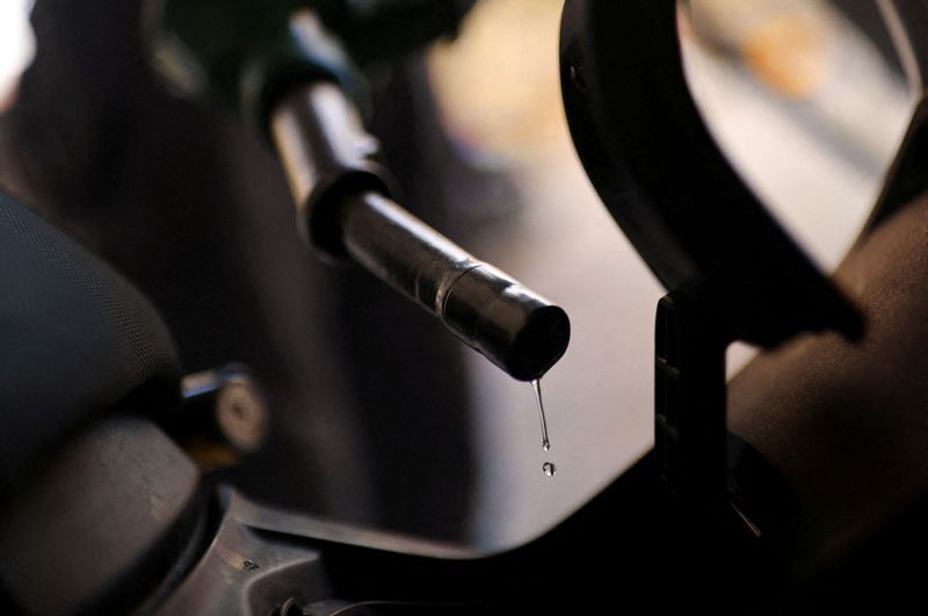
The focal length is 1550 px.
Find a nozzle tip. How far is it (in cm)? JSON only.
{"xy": [507, 323], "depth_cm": 41.6}
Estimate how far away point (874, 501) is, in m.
0.387
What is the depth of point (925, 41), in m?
0.441
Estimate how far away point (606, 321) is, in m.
0.551
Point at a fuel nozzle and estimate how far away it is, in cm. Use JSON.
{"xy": [404, 237], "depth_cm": 50.0}
